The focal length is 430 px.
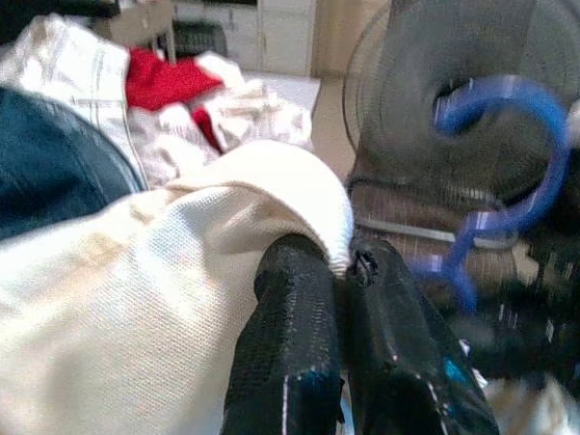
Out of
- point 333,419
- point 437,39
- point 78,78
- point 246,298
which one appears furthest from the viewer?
point 437,39

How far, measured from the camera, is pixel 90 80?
0.491m

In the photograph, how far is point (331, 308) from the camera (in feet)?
0.226

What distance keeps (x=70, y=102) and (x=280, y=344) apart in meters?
0.486

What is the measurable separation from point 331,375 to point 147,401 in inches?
2.42

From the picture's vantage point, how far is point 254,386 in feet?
0.195

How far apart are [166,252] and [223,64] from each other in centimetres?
65.4

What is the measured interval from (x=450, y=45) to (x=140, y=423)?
85.7 centimetres

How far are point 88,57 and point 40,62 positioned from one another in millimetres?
53

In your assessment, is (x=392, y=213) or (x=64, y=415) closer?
(x=64, y=415)

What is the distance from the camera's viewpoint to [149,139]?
529 mm

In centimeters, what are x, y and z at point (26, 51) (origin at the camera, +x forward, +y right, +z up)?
(51.3, -31.4, 19.8)

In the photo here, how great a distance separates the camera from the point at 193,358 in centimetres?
10.0

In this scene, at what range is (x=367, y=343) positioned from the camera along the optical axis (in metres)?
0.063

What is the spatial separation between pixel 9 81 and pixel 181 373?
1.706 ft

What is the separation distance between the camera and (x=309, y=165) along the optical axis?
0.330 feet

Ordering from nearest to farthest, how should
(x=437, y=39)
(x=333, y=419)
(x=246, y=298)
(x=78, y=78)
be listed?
(x=333, y=419), (x=246, y=298), (x=78, y=78), (x=437, y=39)

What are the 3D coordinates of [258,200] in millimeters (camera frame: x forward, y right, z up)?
(97, -7, 4)

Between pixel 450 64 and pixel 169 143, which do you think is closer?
pixel 169 143

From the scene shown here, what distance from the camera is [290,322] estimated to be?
6.4cm

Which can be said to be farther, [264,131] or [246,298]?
[264,131]

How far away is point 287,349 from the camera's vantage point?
6.0 centimetres

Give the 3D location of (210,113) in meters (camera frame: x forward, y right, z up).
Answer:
(0.604, -0.112, 0.146)
